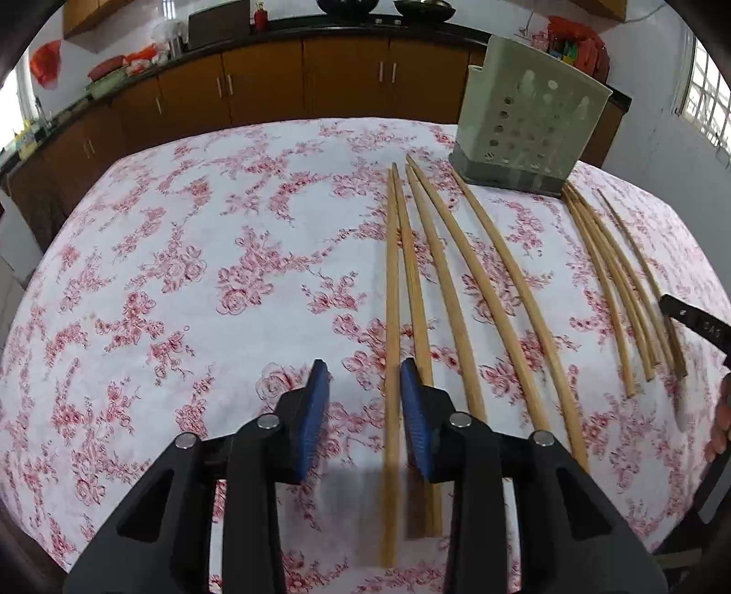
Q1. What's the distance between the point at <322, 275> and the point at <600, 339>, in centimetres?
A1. Best guess: 19.3 centimeters.

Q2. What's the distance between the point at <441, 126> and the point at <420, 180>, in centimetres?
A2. Best guess: 15.1 centimeters.

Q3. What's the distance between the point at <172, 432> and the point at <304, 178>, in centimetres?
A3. Best guess: 21.0 centimeters.

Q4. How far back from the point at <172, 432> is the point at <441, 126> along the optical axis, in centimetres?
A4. Just about 20.2 centimeters.

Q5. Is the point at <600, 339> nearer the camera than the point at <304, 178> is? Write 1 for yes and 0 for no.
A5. 1

